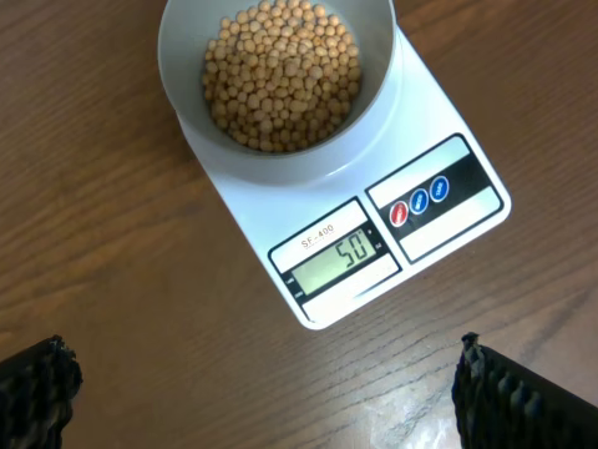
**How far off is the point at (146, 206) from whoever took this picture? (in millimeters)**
287

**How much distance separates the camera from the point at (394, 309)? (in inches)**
10.8

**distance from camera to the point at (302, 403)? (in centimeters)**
27.5

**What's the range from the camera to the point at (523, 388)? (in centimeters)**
7.9

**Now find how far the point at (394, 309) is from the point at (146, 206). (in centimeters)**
18.8

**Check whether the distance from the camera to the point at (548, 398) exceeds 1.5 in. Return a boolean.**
True

